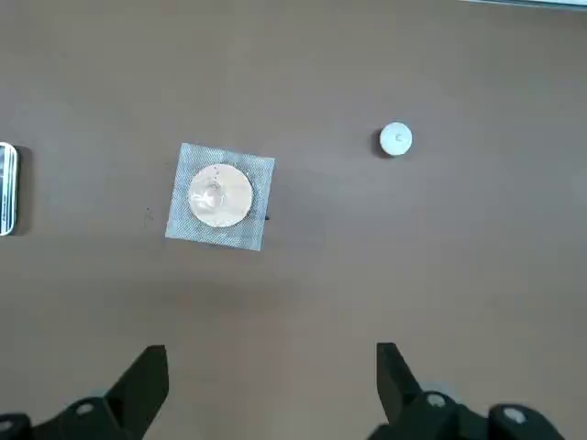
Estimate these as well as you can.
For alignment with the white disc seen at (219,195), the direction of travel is left.
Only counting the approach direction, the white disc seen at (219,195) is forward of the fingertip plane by 0.314 m.
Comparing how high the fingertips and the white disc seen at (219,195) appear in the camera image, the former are lower.
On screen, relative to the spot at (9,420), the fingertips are higher.
